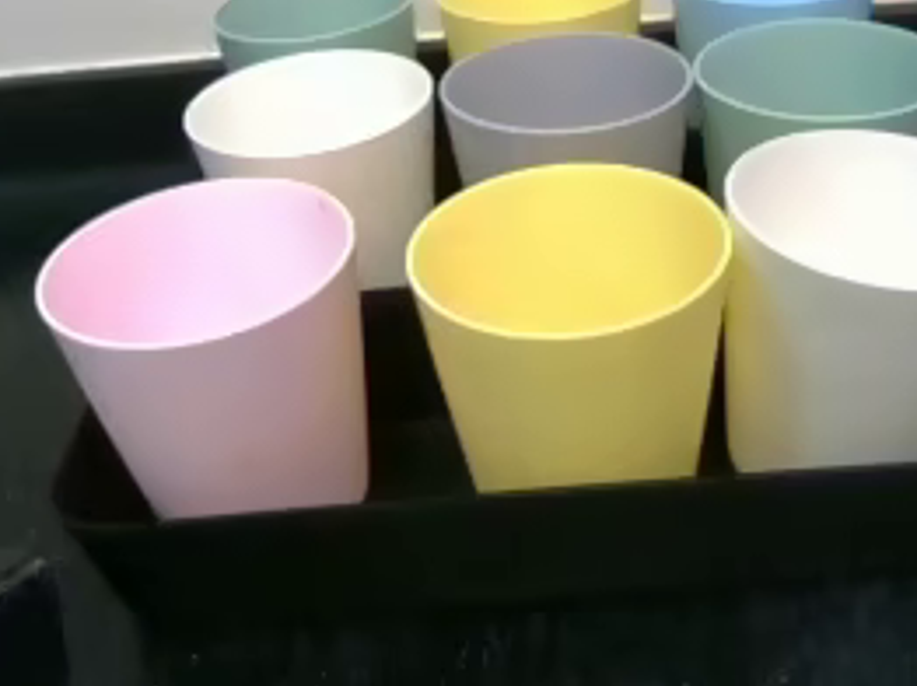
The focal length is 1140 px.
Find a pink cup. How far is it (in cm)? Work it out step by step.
Position in the image: (197, 288)
Endpoints: (191, 188), (209, 513)
Apparent size = sqrt((209 - 191)**2 + (513 - 188)**2) = 325 px
Physical size ~ 7.8 cm
Distance = focal length * physical size / apparent size = 1140 * 7.8 / 325 = 27.4 cm
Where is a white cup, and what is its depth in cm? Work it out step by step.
Position in the image: (890, 225)
Endpoints: (889, 134), (889, 460)
Apparent size = 460 - 134 = 326 px
Physical size ~ 8.2 cm
Distance = focal length * physical size / apparent size = 1140 * 8.2 / 326 = 28.7 cm
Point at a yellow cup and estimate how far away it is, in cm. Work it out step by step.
Position in the image: (572, 257)
Endpoints: (563, 165), (588, 482)
Apparent size = sqrt((588 - 563)**2 + (482 - 165)**2) = 318 px
Physical size ~ 7.8 cm
Distance = focal length * physical size / apparent size = 1140 * 7.8 / 318 = 28.0 cm
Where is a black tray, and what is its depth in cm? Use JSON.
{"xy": [439, 547], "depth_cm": 26.2}
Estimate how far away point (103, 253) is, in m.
0.261
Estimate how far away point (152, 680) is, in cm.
27.3
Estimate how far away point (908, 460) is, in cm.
26.4
